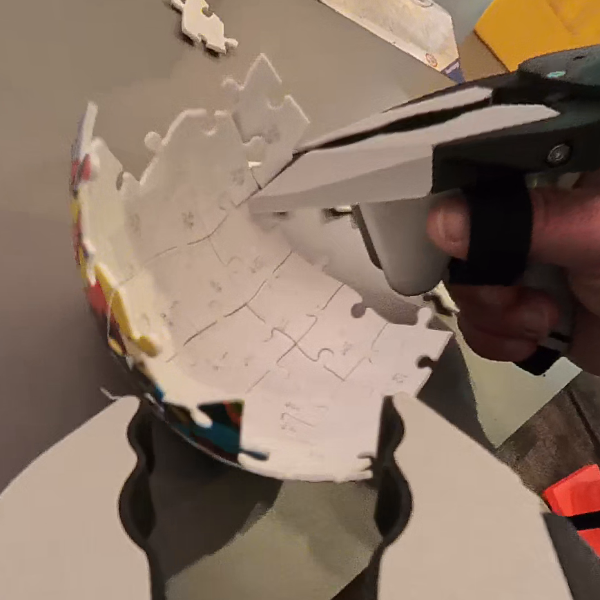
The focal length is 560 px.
farther from camera: the spot at pixel [469, 97] or the spot at pixel [509, 480]?
=> The spot at pixel [469, 97].
farther from camera: the spot at pixel [12, 90] or the spot at pixel [40, 360]?
=> The spot at pixel [12, 90].
farther from camera: the spot at pixel [27, 381] or the spot at pixel [63, 42]?
=> The spot at pixel [63, 42].
